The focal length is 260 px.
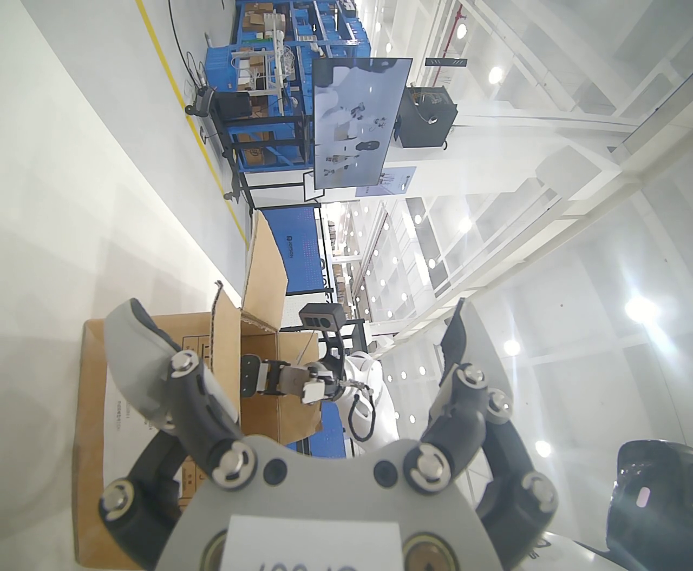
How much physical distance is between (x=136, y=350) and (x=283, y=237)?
12.405 feet

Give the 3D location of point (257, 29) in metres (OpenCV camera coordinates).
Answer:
(-0.929, -3.306, 3.074)

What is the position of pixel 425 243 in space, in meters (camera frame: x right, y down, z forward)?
(2.038, -1.015, 5.567)

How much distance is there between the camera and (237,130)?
8.251ft

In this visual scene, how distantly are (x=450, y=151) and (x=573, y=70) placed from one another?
1.989 m

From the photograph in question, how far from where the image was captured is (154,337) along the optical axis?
84 mm

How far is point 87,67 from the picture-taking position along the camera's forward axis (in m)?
0.995

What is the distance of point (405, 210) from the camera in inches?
215.78

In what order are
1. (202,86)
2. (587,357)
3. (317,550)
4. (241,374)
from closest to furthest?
1. (317,550)
2. (241,374)
3. (202,86)
4. (587,357)

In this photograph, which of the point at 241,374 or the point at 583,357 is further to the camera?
the point at 583,357

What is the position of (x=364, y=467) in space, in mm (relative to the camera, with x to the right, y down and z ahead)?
(8, 41, 59)

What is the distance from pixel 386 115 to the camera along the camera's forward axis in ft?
8.034

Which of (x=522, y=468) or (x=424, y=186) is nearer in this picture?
(x=522, y=468)

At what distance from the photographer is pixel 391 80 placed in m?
2.127

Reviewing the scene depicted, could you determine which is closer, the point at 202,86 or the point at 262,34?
the point at 202,86

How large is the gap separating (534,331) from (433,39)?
15.586ft

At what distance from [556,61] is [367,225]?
149.88 inches

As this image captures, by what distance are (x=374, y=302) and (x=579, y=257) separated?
12.964 ft

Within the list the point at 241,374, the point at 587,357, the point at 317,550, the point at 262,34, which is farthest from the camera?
the point at 587,357

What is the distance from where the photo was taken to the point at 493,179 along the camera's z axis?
3.635 metres

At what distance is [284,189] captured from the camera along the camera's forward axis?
354.8 centimetres

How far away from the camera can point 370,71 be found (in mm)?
2046

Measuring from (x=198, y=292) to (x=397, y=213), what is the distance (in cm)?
567.4
